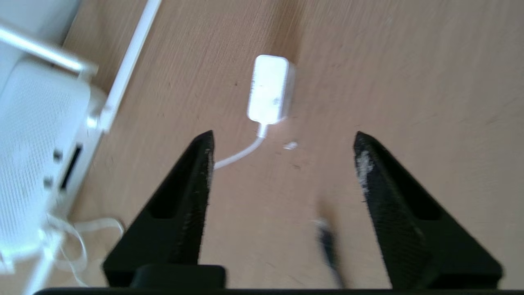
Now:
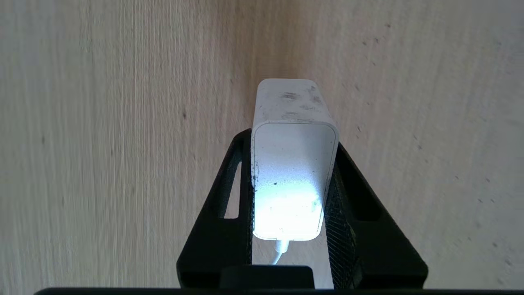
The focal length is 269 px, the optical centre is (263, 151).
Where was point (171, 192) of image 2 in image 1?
[221, 127]
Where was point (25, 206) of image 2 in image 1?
[141, 121]
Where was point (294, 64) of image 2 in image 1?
[310, 60]
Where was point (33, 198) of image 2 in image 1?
[146, 118]
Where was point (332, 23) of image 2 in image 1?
[336, 40]
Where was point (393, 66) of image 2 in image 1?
[372, 68]
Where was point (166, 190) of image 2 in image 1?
[218, 125]
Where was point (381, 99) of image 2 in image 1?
[362, 87]
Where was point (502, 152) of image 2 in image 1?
[447, 133]
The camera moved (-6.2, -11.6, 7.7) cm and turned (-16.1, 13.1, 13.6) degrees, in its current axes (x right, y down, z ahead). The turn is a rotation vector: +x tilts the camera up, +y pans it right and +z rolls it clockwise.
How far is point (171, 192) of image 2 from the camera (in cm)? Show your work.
Match in image 1: (221, 127)
Lens distortion: small
Corrected for the turn = (221, 127) rotated by (16.1, -13.1, -13.6) degrees = (135, 63)
Disparity in y = 63 - 192 = -129 px
Pixels from centre = 63 - 151 = -88 px
Depth = (focal length × move down - pixels from centre × move ahead) / disparity = (269 × (-11.6) - (-88) × 7.7) / (-129) = (-3120.4 - (-677.6)) / (-129) = -2442.8 / (-129) = 18.9 cm
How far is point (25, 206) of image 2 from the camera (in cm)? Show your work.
Match in image 1: (141, 121)
Lens distortion: small
Corrected for the turn = (141, 121) rotated by (16.1, -13.1, -13.6) degrees = (30, 75)
Disparity in y = 75 - 206 = -131 px
Pixels from centre = 75 - 151 = -76 px
Depth = (focal length × move down - pixels from centre × move ahead) / disparity = (269 × (-11.6) - (-76) × 7.7) / (-131) = (-3120.4 - (-585.2)) / (-131) = -2535.2 / (-131) = 19.4 cm
